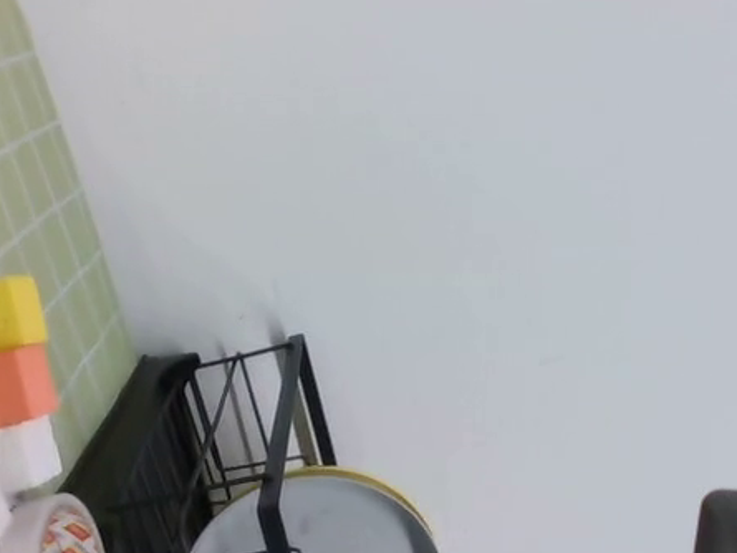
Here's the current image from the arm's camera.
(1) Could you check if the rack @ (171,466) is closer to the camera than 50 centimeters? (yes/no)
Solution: No
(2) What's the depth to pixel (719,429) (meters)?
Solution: Approximately 0.825 meters
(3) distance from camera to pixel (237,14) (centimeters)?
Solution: Approximately 73.2 centimeters
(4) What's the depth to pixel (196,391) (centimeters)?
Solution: Approximately 80.6 centimeters
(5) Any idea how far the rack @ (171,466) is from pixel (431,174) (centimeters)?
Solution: Approximately 29.0 centimeters
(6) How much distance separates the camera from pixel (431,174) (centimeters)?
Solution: Approximately 76.6 centimeters
